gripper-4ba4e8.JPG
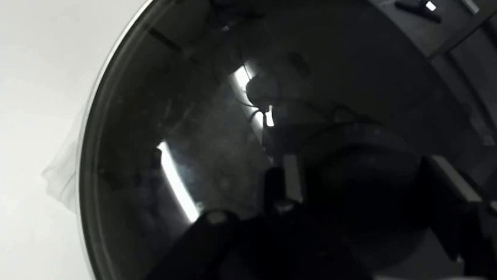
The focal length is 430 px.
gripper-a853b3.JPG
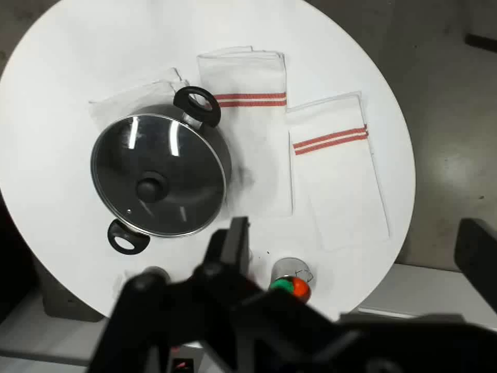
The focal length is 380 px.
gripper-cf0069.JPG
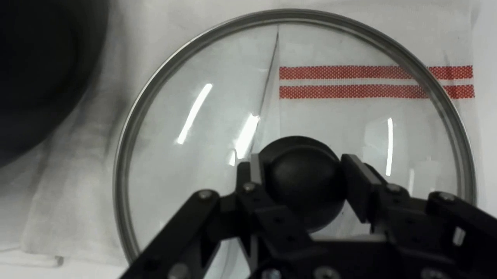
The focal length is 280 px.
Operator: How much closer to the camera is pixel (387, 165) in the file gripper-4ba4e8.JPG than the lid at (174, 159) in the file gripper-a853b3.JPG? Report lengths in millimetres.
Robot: 513 millimeters
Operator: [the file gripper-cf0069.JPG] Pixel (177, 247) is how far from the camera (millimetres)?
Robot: 90 millimeters
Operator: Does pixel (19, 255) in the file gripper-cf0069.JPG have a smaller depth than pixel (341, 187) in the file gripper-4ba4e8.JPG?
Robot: No
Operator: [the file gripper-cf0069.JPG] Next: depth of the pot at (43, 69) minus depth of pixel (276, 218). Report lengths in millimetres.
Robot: 58 millimeters
